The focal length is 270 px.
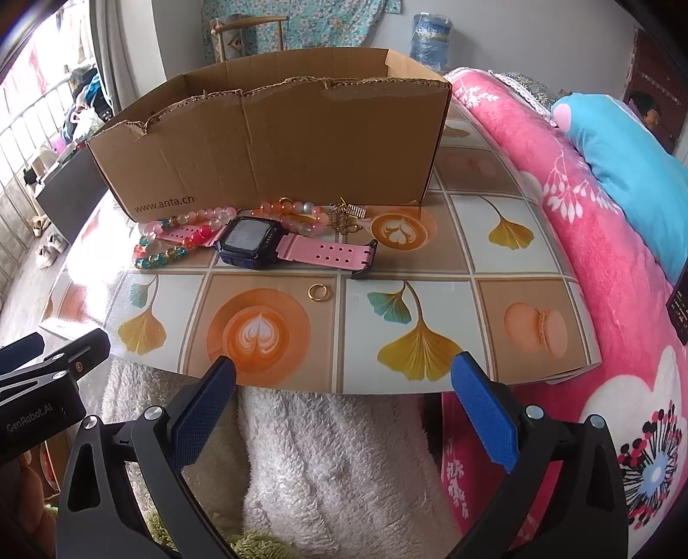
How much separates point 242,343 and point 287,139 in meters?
0.135

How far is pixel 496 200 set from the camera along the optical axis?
20.7 centimetres

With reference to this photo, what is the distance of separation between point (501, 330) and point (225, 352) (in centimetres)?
16.9

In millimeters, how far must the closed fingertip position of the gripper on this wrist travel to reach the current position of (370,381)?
20

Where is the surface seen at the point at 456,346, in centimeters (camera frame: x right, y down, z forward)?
(6.6, 3.6, 14.0)

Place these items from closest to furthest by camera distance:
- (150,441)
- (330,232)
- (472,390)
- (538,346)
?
(150,441) → (472,390) → (538,346) → (330,232)

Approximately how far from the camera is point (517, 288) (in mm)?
158

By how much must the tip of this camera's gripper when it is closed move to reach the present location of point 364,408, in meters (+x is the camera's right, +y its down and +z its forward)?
(0.014, 0.041, 0.022)

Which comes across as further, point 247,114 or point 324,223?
point 324,223

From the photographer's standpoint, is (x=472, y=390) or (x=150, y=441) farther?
(x=472, y=390)

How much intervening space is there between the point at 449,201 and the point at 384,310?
12.3cm

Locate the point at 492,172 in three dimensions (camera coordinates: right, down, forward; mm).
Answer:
(163, -120, 233)

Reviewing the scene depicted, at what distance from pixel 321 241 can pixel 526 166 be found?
1.063 ft

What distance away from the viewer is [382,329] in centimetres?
14.7

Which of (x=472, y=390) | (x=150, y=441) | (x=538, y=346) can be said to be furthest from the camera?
(x=538, y=346)

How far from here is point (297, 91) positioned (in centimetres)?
12.7

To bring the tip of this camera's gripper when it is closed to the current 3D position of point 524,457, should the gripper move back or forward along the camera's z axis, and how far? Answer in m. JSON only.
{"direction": "back", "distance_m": 0.084}

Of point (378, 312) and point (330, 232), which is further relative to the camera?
point (330, 232)

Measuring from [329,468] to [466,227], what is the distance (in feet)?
0.646

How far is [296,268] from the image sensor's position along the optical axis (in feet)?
0.563

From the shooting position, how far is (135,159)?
14.7 centimetres

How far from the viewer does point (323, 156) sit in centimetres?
17.1

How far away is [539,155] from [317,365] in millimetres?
394

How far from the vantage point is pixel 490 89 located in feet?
1.274

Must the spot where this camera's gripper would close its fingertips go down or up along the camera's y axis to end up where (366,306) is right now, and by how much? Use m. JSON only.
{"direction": "up", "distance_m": 0.023}

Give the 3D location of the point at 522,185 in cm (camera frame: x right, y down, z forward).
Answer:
(19.9, -10.8, 22.5)

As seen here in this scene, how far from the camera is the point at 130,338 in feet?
0.457
